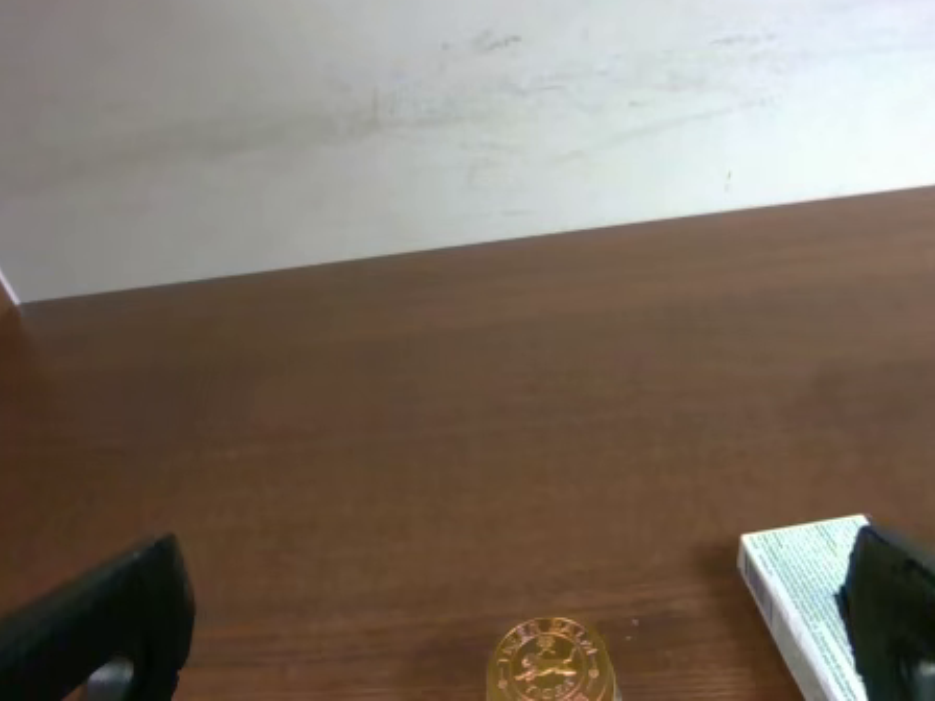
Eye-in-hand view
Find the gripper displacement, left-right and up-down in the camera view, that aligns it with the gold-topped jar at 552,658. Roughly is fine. That's 9mm to the right and 110mm down.
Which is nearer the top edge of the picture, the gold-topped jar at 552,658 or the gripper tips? The gripper tips are closer to the top edge than the gold-topped jar at 552,658.
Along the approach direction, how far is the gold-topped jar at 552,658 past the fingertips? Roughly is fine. Close to 70mm.
